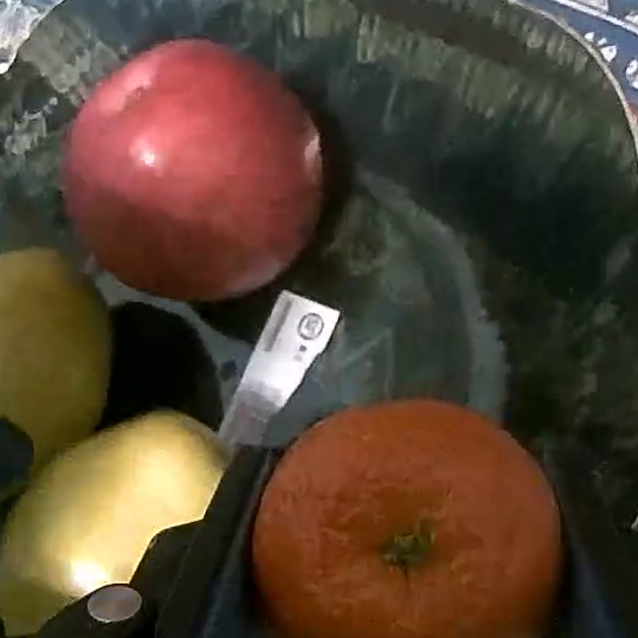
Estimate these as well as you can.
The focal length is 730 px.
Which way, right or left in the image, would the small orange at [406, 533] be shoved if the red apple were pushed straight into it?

right

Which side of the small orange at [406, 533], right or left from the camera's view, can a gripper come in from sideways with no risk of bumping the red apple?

right

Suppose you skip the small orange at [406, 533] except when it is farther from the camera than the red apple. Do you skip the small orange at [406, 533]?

yes

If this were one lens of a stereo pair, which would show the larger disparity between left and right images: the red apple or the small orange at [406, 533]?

the small orange

